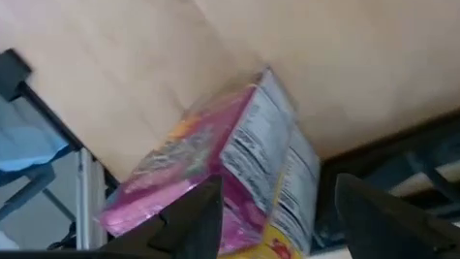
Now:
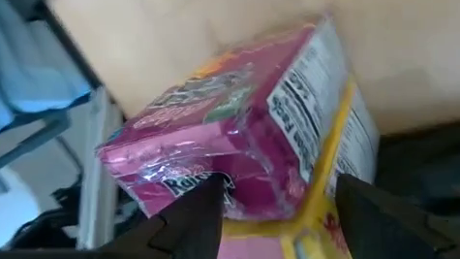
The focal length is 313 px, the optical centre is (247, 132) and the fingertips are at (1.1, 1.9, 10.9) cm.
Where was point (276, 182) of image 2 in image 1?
[237, 217]
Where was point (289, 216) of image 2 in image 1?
[244, 245]
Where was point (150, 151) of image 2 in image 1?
[141, 211]
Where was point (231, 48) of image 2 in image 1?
[193, 110]
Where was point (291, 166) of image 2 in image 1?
[248, 201]
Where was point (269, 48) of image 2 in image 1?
[223, 111]
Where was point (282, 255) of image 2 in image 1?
out of view
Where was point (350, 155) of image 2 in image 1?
[290, 188]
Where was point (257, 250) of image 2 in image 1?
out of view
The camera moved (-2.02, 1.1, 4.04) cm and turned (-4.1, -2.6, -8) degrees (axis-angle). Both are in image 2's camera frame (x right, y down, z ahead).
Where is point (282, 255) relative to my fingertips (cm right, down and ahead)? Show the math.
Same point in image 1: out of view, so can't triangulate
Depth by eye: about 10.2 cm
Right of the camera = (x - centre x) * depth / focal length = (282 - 247) * 10.2 / 313 = 1.1 cm
Down from the camera = (y - centre y) * depth / focal length = (255 - 132) * 10.2 / 313 = 4.0 cm
From the fingertips = (right, down, depth) - fingertips = (1.1, 4.0, 10.2) - (1.1, 1.9, 10.9) = (0.0, 2.1, -0.7) cm
Would the fingertips close on that exact spot? maybe
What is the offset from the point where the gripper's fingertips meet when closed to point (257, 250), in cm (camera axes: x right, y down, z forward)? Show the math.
Same point in image 1: out of view, so can't triangulate
Depth by eye: about 10.6 cm
Right of the camera = (x - centre x) * depth / focal length = (257 - 247) * 10.6 / 313 = 0.3 cm
Down from the camera = (y - centre y) * depth / focal length = (250 - 132) * 10.6 / 313 = 4.0 cm
From the fingertips = (right, down, depth) - fingertips = (0.3, 4.0, 10.6) - (1.1, 1.9, 10.9) = (-0.8, 2.1, -0.3) cm
Would the fingertips close on that exact spot? no
